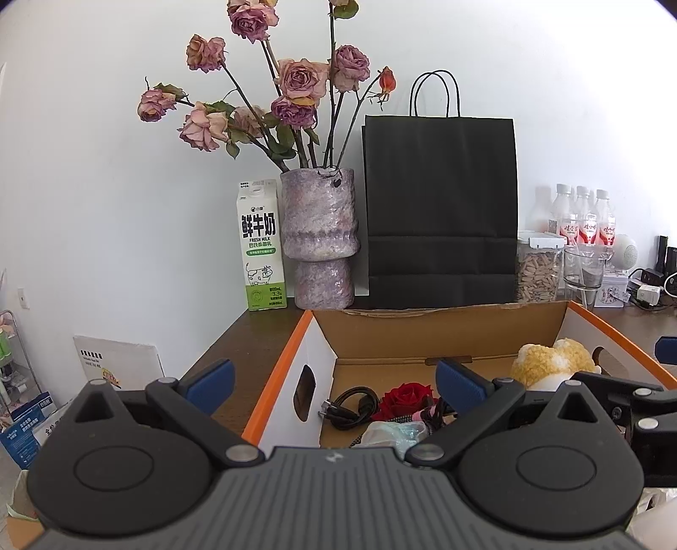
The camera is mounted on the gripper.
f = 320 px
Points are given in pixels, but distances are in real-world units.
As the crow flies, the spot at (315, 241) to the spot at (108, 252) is 24.5 inches.
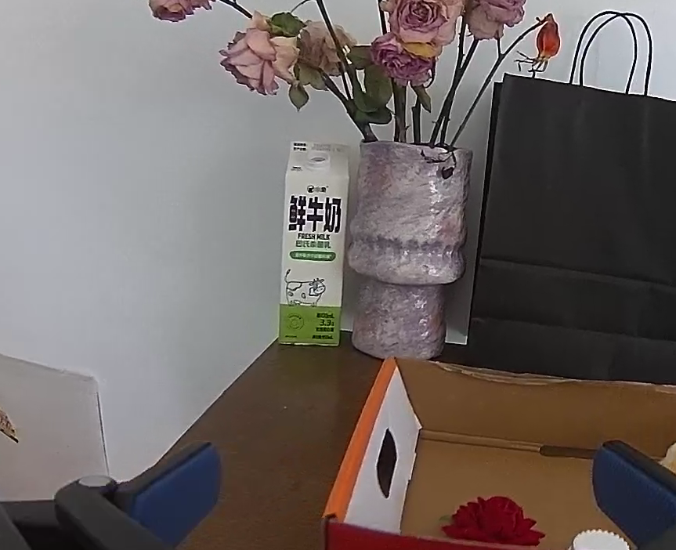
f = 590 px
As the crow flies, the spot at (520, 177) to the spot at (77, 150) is 25.4 inches.
